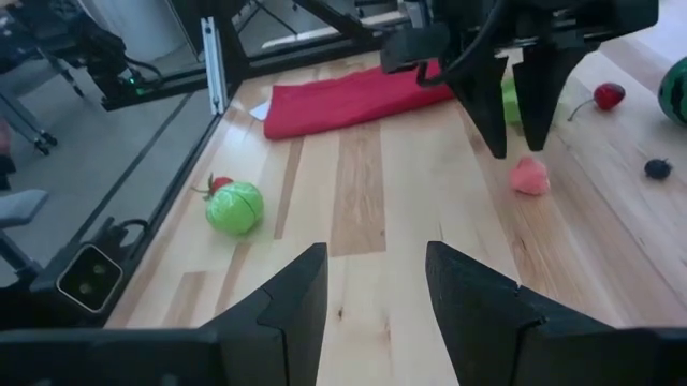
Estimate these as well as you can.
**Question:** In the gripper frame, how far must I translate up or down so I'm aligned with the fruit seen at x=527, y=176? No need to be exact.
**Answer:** 24 mm down.

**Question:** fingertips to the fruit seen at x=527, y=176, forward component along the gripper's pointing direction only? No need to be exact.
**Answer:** About 159 mm.

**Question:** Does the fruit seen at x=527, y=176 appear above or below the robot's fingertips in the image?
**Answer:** Above.

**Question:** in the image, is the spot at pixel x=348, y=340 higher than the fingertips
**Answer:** No.

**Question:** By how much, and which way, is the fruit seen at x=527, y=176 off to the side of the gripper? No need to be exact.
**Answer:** 128 mm to the right.

